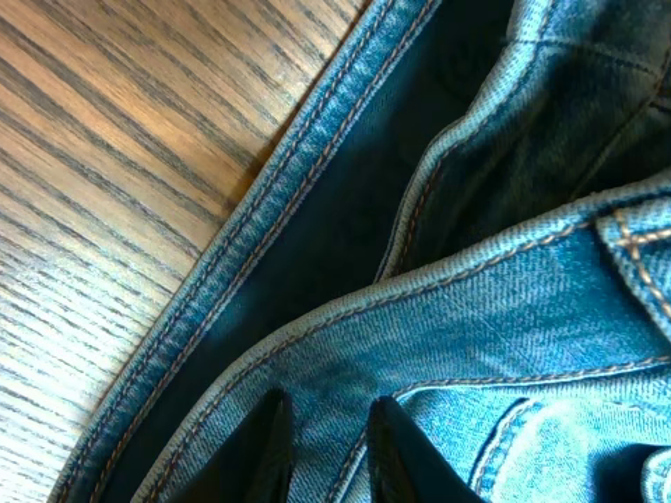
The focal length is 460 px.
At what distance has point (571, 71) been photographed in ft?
0.29

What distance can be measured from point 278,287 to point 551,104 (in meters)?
0.07

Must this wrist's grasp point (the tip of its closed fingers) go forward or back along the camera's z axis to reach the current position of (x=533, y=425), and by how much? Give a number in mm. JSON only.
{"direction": "forward", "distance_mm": 30}

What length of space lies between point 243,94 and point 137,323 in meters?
0.06

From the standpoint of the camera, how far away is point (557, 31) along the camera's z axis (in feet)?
0.28

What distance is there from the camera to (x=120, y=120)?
0.09 meters

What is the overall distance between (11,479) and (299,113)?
11.7 centimetres

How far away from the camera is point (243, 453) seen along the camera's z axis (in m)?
0.07

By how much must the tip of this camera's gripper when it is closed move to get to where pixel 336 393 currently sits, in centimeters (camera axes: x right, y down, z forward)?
(0.2, -0.3, 0.6)

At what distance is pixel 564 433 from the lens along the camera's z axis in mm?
130

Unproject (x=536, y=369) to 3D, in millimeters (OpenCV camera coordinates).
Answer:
(43, 25, 96)

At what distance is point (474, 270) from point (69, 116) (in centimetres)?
8.1

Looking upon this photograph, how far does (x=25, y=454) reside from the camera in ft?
0.37

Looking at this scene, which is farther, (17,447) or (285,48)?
(17,447)

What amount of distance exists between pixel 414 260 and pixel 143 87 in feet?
0.21

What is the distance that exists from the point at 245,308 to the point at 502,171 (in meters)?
0.06

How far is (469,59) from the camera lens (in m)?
0.09

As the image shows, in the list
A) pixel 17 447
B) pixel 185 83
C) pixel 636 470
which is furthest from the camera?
pixel 636 470

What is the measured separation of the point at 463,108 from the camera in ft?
0.29

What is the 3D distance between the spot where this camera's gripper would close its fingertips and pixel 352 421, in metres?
0.01

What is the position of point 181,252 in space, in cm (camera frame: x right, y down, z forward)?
(-3.4, 0.0, 9.9)

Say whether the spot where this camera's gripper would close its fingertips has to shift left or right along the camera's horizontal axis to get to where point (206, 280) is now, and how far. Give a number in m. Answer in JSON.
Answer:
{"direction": "left", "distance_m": 0.027}

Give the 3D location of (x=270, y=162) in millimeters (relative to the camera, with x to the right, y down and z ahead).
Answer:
(-13, -18, 92)

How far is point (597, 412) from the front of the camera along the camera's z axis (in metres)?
0.12

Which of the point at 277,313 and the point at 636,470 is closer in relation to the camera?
the point at 277,313

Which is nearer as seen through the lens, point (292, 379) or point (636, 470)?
point (292, 379)

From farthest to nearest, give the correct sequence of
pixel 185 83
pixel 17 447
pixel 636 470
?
pixel 636 470
pixel 17 447
pixel 185 83
